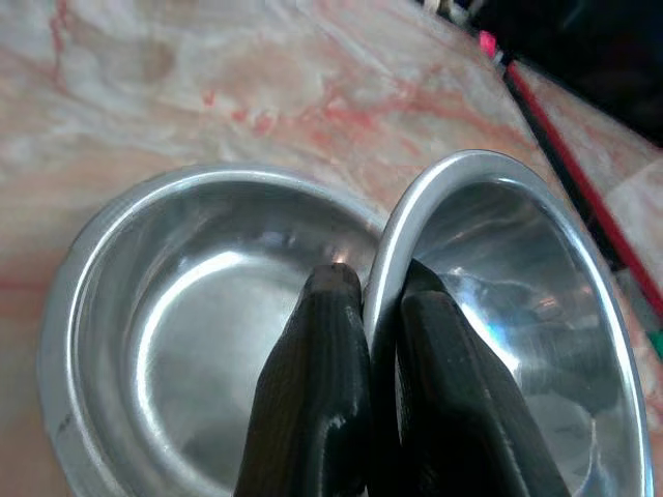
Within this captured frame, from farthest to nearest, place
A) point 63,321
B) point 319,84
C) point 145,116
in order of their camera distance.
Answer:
point 319,84, point 145,116, point 63,321

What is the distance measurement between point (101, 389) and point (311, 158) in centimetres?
21.7

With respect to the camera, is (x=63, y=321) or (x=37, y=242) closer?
(x=63, y=321)

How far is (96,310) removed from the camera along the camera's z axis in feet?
0.448

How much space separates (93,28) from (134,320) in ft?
0.767

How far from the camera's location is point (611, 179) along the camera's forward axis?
0.643 meters

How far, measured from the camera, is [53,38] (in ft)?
0.847

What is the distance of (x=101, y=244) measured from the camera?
0.454 feet

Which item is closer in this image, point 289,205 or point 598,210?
point 289,205

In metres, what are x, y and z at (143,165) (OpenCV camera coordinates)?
(-0.106, -0.047, 0.232)

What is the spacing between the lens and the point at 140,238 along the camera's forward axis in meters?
0.155

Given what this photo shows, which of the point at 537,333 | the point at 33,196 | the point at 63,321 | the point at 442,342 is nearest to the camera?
the point at 442,342

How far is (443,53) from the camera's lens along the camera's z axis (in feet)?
2.050

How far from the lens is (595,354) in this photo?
0.144 metres

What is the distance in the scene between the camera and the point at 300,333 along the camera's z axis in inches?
2.61

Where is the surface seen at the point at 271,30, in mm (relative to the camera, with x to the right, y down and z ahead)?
(-60, -211, 403)

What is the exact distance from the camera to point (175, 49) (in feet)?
1.018

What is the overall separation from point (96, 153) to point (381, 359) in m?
0.212

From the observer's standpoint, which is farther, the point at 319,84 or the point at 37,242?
the point at 319,84

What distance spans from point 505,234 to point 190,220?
0.121 m

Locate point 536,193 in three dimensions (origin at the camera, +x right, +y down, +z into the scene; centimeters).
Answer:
(6.3, -1.8, 13.2)

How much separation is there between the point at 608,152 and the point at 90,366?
2.779ft

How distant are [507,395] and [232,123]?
270mm
